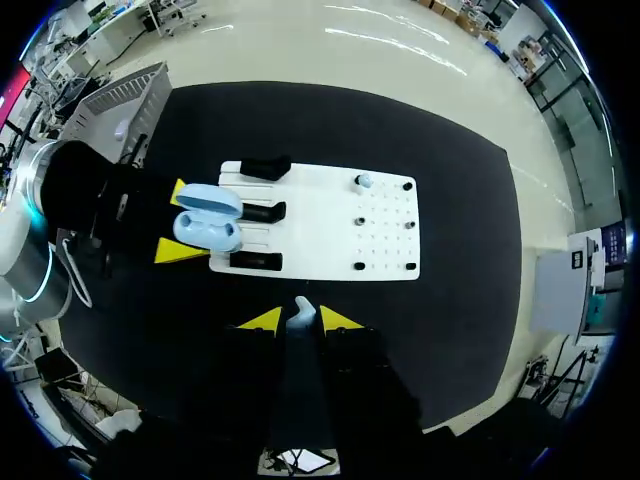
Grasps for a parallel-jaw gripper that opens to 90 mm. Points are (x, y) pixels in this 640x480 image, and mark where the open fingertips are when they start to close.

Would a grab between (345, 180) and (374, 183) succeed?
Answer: Yes

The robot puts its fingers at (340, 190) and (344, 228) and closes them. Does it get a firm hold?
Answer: No

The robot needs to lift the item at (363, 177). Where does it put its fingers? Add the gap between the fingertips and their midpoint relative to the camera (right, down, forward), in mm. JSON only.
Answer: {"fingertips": [[349, 176], [372, 196]], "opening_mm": 43, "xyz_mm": [73, -66, 285]}

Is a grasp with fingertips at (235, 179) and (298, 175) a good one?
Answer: Yes

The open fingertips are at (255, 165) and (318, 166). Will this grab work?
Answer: No

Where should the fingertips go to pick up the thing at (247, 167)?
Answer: [[264, 189], [268, 158]]

